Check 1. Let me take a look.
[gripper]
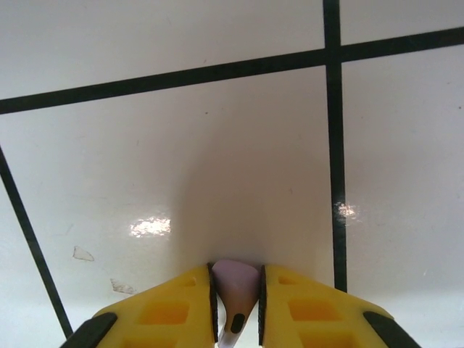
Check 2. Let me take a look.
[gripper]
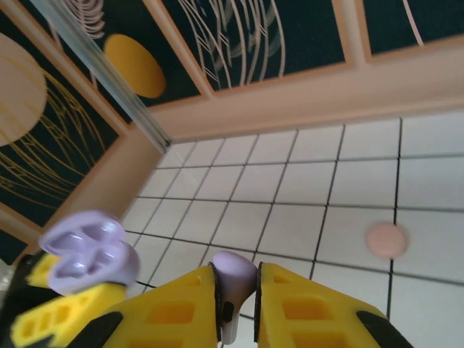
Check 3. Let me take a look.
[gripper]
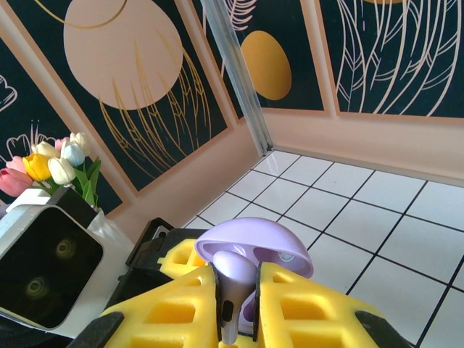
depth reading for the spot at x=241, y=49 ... 74.7 centimetres
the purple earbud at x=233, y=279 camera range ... 8.7 centimetres
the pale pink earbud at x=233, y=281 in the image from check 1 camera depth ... 9.0 centimetres
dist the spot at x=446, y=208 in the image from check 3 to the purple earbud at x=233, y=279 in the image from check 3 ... 52.7 centimetres
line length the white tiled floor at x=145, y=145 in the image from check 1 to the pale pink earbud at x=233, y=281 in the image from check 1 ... 5.0 centimetres
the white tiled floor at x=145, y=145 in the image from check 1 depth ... 8.2 centimetres
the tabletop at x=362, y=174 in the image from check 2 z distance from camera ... 47.8 centimetres
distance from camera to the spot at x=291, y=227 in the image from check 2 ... 47.5 centimetres
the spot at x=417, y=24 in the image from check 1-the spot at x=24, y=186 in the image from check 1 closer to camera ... the spot at x=417, y=24 in the image from check 1
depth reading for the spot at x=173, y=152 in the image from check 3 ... 73.4 centimetres
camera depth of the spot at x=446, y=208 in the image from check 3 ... 47.3 centimetres
